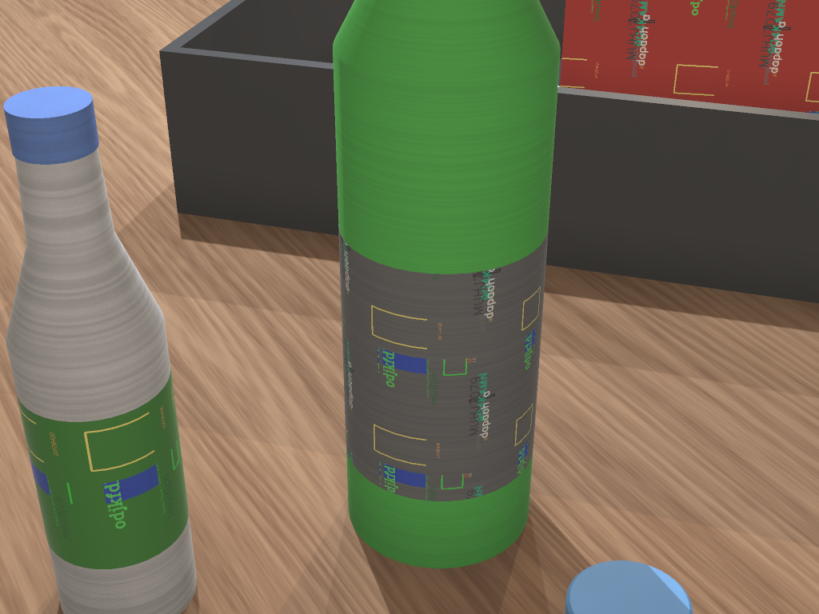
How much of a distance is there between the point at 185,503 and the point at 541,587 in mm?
163

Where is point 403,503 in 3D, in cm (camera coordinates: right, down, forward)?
(-0.3, 8.7, 52.8)

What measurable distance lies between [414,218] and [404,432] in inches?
4.05

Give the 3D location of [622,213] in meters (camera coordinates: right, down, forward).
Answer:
(0.135, -0.059, 0.752)

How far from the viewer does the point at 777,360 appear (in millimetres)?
690

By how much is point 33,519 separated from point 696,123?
433mm

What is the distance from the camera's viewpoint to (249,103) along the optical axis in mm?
789

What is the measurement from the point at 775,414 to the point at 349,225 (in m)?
0.293

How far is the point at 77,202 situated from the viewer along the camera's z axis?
1.378ft

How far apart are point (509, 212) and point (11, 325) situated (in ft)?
0.634

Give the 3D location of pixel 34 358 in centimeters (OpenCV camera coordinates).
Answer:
(-13.8, 1.9, 43.8)

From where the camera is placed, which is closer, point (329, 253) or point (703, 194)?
point (703, 194)

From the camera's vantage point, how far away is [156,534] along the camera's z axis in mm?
489

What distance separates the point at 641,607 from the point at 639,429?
0.167 meters

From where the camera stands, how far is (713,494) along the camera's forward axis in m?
0.589

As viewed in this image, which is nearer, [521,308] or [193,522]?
[521,308]

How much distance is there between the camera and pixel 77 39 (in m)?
1.174

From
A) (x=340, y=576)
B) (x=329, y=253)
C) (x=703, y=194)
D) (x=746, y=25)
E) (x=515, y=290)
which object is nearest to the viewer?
(x=515, y=290)

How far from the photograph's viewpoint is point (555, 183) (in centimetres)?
75.5

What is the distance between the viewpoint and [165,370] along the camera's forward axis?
46.8cm

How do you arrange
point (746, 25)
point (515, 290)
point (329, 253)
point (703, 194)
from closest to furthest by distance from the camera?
point (515, 290) < point (703, 194) < point (329, 253) < point (746, 25)

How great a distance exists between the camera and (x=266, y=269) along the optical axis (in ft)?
2.562
